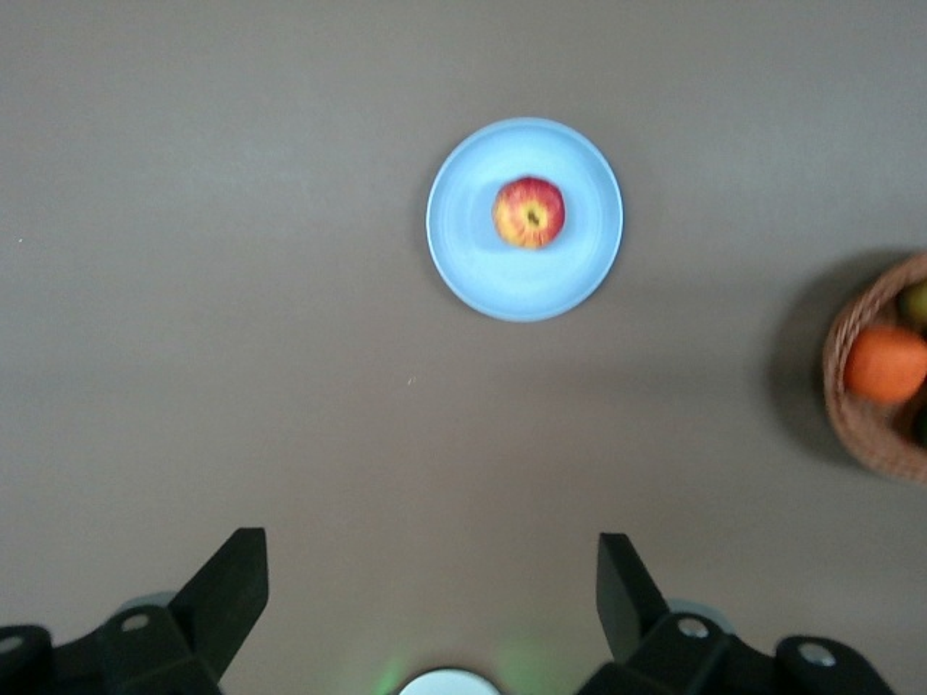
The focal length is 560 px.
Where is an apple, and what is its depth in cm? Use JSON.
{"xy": [529, 213], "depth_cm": 52.6}
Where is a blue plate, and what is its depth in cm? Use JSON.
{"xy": [513, 283], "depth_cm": 59.7}
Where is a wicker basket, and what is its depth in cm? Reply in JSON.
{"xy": [874, 430], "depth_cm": 60.4}
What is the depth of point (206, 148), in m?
0.581
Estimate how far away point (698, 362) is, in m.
0.622
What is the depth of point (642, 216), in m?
0.587
